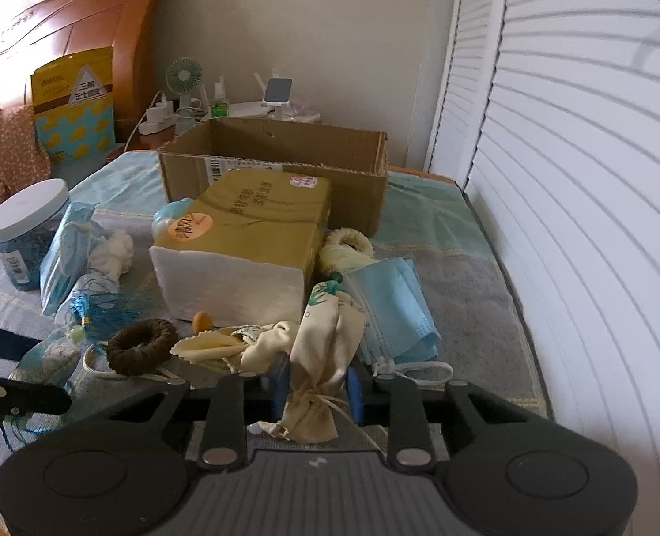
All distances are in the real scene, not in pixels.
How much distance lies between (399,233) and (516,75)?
247mm

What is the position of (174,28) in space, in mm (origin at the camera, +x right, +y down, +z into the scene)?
(-489, -784, 762)

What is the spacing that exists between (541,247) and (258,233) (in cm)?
23.1

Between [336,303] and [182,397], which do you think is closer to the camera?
[182,397]

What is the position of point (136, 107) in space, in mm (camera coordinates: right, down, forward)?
(-552, -474, 750)

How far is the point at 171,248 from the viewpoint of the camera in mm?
174

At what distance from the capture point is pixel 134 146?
2.276 feet

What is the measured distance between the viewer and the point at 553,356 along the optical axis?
0.20 m

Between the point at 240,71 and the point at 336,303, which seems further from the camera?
the point at 240,71

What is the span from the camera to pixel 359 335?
5.32 inches

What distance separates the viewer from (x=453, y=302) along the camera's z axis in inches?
9.33

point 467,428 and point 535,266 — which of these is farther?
point 535,266

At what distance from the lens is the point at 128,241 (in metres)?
0.23

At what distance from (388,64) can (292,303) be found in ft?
2.95

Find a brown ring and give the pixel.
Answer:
(141, 347)

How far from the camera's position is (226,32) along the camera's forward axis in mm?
780

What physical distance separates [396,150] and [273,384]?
99.6 centimetres

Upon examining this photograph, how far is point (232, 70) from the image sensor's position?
85.7cm
